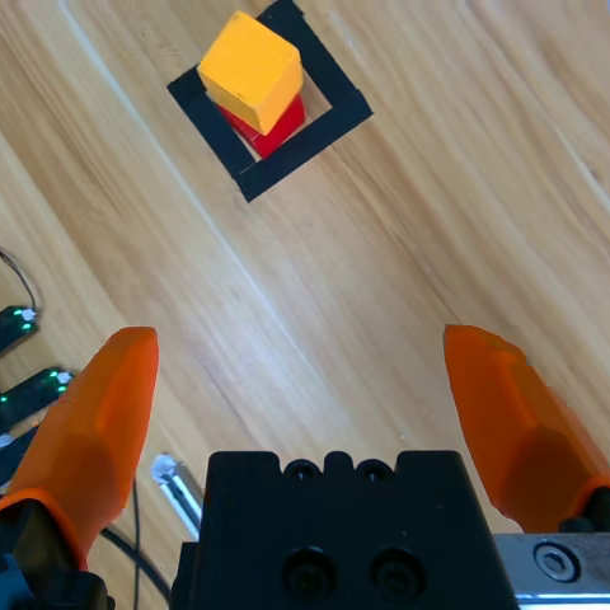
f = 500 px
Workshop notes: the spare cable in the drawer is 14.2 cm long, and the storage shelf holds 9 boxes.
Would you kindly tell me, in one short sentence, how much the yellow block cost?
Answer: I'm sorry, but the photo can't tell me what the yellow block cost.
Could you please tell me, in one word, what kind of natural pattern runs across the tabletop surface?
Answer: Woodgrain
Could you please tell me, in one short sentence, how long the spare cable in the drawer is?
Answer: The spare cable in the drawer is 14.2 cm long.
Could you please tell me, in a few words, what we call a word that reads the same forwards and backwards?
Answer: It's called a palindrome.
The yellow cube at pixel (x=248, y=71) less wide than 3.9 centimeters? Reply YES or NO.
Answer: NO
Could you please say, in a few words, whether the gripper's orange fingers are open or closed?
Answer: They are open.
